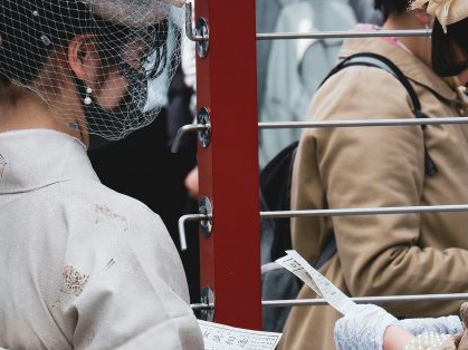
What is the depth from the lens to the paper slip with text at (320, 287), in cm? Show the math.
Edge pixels: (282, 256), (356, 310)
Actual size across the view ≈ 15.9 cm
Size in the image = √((356 - 282)² + (310 - 256)²) = 92 px
Focal length ≈ 3040 px
Depth = focal length · actual size / size in the image = 3040 · 15.9 / 92 = 525.4 cm
